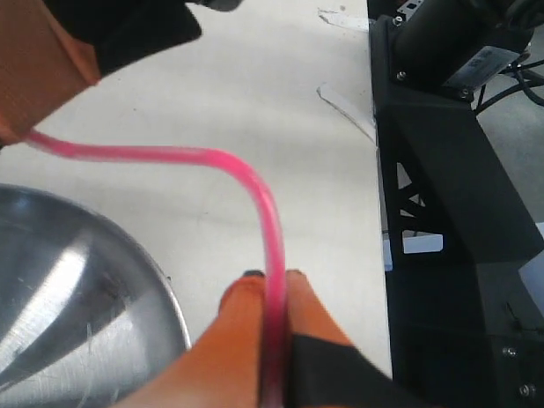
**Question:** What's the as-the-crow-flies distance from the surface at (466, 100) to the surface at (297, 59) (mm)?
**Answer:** About 165 millimetres.

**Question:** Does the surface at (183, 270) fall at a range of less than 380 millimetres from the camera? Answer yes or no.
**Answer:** Yes.

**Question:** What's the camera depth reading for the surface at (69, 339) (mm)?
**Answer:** About 265 millimetres.

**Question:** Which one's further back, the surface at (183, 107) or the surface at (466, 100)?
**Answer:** The surface at (466, 100).

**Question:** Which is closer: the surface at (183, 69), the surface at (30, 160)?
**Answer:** The surface at (30, 160).

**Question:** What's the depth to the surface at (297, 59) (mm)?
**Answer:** About 404 millimetres.

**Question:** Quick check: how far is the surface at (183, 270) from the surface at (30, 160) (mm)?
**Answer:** About 129 millimetres.

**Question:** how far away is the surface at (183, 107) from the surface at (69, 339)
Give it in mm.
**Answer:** About 187 millimetres.

